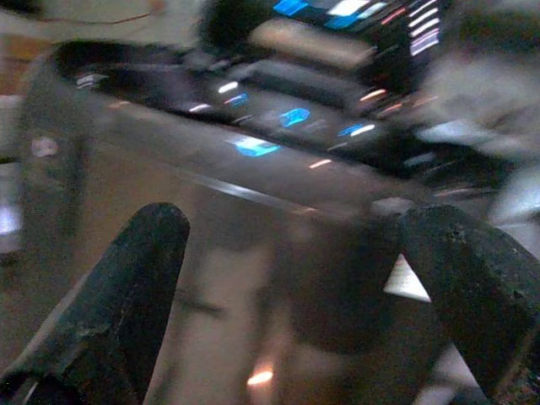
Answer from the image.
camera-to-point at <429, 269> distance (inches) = 3.4
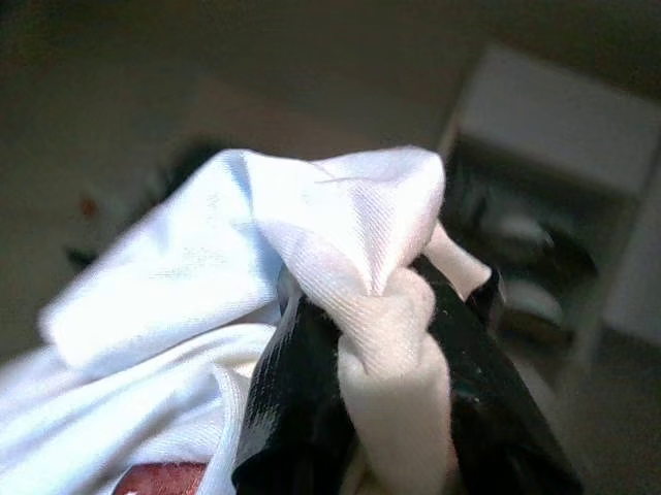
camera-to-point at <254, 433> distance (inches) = 2.3
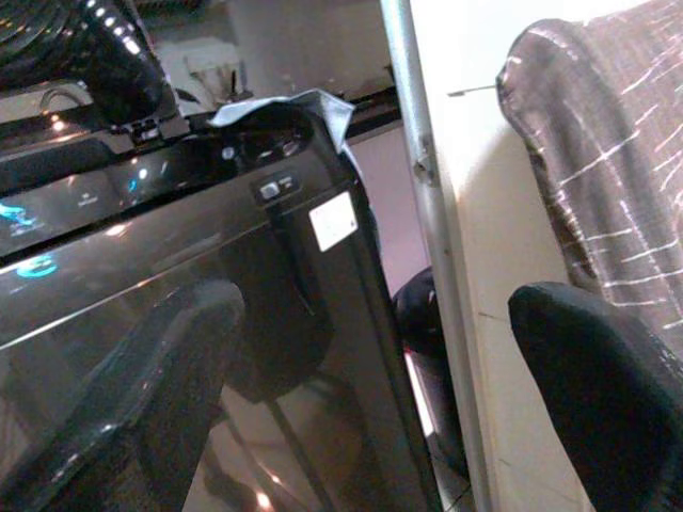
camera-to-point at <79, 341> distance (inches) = 11.8
